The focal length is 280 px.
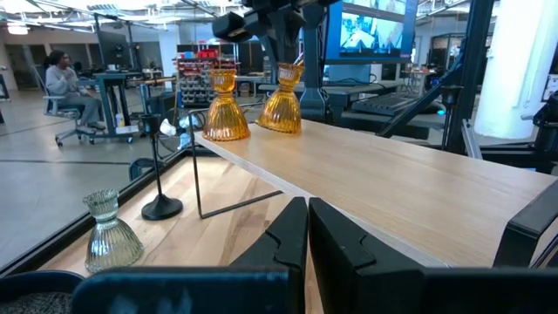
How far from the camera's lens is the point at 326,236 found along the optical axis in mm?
79

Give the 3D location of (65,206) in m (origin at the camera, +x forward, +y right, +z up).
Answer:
(2.051, -1.585, -0.342)

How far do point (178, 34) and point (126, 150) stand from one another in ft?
6.11

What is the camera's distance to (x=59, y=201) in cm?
211.4

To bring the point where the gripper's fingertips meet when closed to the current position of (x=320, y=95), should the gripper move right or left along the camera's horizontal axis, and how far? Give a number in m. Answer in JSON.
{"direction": "right", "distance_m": 0.087}

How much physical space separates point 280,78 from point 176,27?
13.523ft

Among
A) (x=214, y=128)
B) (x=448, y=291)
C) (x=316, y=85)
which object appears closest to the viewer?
(x=448, y=291)

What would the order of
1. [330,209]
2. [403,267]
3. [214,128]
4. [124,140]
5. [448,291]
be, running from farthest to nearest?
[124,140]
[214,128]
[330,209]
[403,267]
[448,291]

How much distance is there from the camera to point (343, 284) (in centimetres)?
6.6

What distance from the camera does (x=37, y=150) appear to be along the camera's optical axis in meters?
3.00

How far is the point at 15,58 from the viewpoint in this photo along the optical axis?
12.920ft

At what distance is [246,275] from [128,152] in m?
3.38

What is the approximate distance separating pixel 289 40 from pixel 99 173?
2739mm

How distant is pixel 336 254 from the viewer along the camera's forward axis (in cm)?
7.0

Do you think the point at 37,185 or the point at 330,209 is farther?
the point at 37,185

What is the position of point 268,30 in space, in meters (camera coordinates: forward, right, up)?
(0.374, -0.018, 0.172)

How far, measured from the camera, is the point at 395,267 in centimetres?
5.8

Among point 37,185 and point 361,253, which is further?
point 37,185

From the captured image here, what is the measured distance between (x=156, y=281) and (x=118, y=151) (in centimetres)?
345.4

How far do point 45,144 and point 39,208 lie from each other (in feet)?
5.08

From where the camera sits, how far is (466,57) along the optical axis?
26.20 inches

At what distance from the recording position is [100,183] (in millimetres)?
2372

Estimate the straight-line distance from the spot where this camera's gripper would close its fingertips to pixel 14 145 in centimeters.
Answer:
422.5

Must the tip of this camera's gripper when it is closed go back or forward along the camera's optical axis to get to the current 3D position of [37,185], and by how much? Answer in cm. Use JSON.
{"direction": "forward", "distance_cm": 222.8}

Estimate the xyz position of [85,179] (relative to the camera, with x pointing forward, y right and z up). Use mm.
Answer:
(2437, -1713, -170)

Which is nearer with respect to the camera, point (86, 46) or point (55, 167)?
point (55, 167)

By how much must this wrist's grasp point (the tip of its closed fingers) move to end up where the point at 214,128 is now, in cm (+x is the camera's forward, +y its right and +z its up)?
(26.2, -9.9, 6.0)
